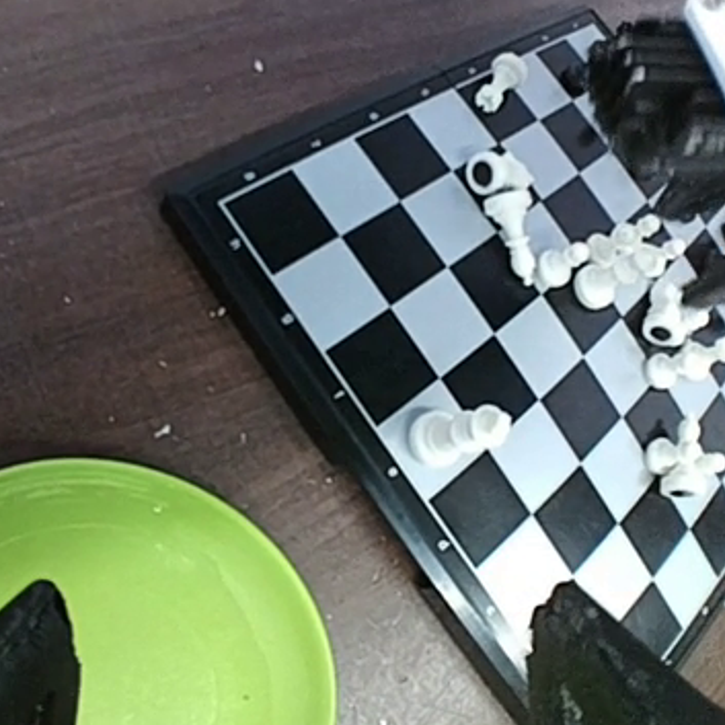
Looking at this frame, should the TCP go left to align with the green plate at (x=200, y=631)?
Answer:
Yes
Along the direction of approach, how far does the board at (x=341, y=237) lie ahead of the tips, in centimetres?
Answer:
17.2 centimetres
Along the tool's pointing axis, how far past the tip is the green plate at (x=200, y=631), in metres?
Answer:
0.070 metres
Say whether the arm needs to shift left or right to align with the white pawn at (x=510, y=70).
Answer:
Right
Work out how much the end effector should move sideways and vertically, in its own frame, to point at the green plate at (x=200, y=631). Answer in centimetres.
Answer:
Left: 3.3 centimetres, then down: 10.2 centimetres
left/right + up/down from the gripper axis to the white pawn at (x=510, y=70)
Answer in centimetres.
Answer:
Right: 9.3 centimetres, then up: 4.5 centimetres
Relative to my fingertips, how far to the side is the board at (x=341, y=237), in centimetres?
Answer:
Right: 1.3 centimetres
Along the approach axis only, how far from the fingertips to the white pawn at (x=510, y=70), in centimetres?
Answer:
24.5 centimetres
